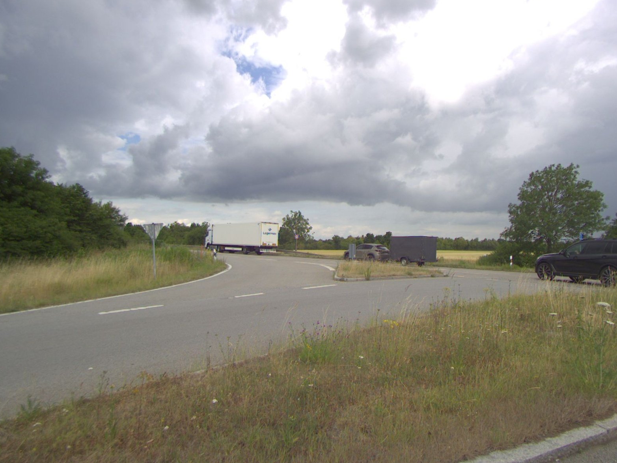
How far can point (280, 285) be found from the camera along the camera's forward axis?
12.5 m

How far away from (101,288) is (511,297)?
12399 millimetres

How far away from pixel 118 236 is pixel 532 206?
3873cm

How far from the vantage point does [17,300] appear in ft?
32.4

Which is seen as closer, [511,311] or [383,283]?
[511,311]

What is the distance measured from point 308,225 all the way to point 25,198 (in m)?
38.3

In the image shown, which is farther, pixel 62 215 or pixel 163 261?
pixel 62 215

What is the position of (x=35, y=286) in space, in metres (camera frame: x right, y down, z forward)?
(-8.59, 1.65, 12.20)

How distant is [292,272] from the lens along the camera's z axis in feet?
55.1

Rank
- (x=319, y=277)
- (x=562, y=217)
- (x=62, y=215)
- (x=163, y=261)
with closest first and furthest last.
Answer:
(x=319, y=277) < (x=163, y=261) < (x=62, y=215) < (x=562, y=217)

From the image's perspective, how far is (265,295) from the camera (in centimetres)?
1017

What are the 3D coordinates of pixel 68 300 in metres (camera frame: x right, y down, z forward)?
(-6.04, 1.67, 9.78)

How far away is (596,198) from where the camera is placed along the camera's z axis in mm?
33311

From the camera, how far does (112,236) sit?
35.0 meters

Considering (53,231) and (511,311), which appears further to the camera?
(53,231)

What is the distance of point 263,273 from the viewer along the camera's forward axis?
1672 cm

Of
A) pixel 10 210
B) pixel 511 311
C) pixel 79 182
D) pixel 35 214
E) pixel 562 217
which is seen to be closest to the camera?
pixel 511 311

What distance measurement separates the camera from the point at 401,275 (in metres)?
15.6

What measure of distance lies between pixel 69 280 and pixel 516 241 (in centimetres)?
3387

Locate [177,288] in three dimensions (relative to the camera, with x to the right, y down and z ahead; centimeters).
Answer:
(-400, 168, 1183)

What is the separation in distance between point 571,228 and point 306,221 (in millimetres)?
35187

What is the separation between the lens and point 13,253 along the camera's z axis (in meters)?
21.7

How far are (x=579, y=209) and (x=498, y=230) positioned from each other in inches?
251
